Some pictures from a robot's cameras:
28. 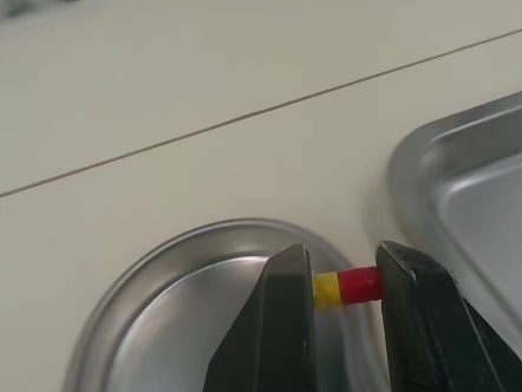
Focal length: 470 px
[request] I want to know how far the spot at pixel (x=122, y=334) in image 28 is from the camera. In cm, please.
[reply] 19.1
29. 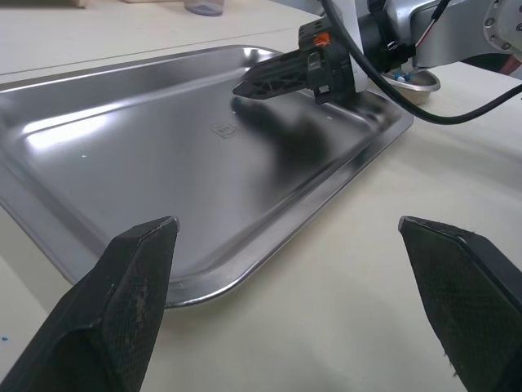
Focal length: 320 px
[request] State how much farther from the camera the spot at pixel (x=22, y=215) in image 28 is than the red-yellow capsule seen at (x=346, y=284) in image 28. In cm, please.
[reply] 16.4
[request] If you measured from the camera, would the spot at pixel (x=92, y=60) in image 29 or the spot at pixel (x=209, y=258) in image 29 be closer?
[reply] spot at pixel (x=209, y=258) in image 29
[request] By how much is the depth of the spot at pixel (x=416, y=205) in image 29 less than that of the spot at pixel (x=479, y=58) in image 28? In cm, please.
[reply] 8.4
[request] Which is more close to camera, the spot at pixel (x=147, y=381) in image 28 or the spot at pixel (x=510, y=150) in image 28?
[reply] spot at pixel (x=147, y=381) in image 28
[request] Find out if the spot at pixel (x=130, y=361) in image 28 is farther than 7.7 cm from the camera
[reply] Yes
